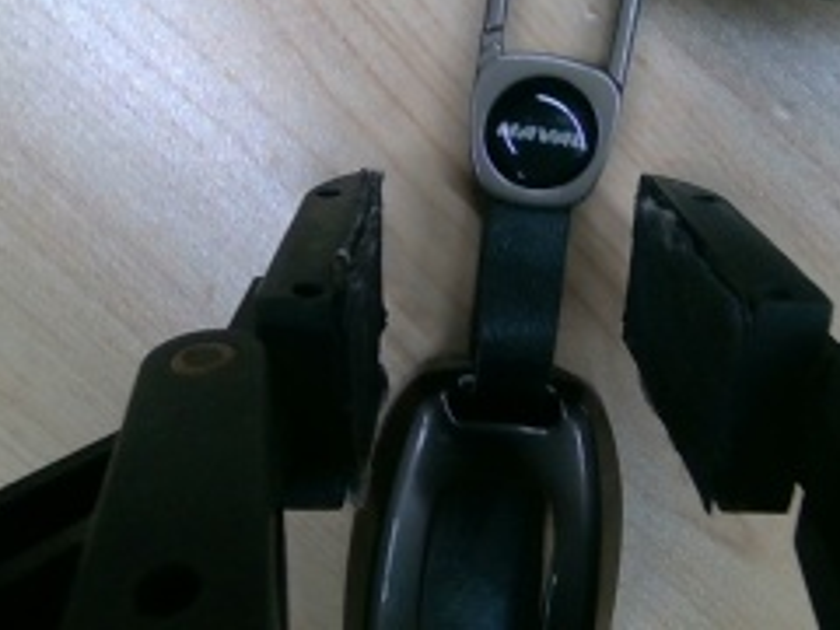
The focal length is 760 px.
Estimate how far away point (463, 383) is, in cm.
9.4
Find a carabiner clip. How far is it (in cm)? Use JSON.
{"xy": [544, 110], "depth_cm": 9.2}
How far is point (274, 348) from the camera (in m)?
0.072
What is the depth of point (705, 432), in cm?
7.8
